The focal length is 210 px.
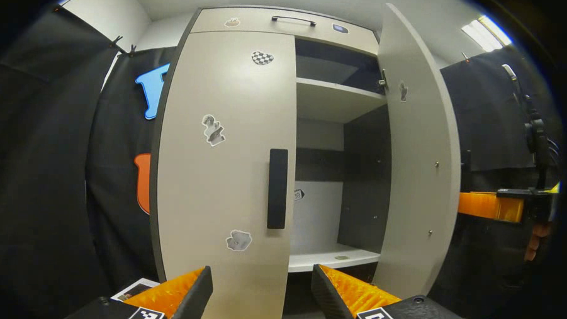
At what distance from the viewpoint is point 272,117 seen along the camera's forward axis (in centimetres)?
34.6

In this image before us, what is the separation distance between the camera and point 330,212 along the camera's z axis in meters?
0.662

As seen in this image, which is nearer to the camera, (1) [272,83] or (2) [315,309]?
(1) [272,83]

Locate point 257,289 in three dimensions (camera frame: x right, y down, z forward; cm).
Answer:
(-4.6, 28.1, 30.6)

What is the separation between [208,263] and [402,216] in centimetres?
40.3

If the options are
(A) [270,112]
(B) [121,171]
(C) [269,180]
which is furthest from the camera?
(B) [121,171]

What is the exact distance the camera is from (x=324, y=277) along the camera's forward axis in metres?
0.114

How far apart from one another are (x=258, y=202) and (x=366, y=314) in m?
0.280

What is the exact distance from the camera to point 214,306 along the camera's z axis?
0.283m

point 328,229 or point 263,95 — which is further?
point 328,229

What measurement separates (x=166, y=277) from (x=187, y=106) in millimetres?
367

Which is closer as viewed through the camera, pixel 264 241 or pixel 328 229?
pixel 264 241

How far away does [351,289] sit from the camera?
3.63 inches

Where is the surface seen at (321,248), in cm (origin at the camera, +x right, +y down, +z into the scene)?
(12.6, 31.4, 56.6)

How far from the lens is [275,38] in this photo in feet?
1.215

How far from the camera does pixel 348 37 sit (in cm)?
41.2

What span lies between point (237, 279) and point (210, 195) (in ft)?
0.613

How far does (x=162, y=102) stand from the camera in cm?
30.5

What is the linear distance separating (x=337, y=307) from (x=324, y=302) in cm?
2.6

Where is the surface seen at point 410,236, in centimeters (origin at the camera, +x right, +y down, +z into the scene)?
(26.3, 16.5, 32.1)

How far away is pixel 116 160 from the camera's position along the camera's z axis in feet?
1.968

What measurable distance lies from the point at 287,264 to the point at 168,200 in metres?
0.252

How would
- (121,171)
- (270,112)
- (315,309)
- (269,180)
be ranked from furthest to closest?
(121,171), (315,309), (270,112), (269,180)
